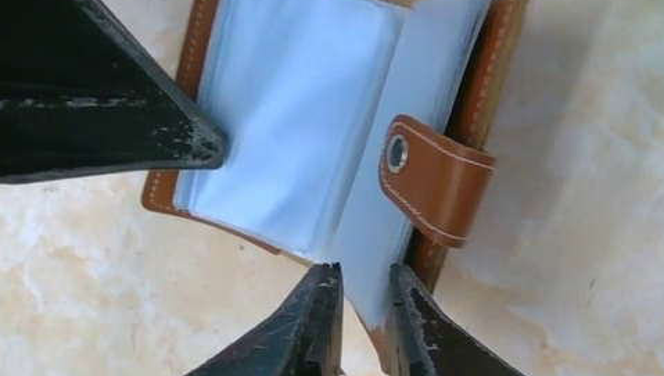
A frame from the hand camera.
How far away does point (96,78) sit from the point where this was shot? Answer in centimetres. 18.5 centimetres
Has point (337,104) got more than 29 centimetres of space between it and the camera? no
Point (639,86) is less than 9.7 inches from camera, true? yes
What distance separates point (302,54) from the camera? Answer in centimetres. 21.0 centimetres
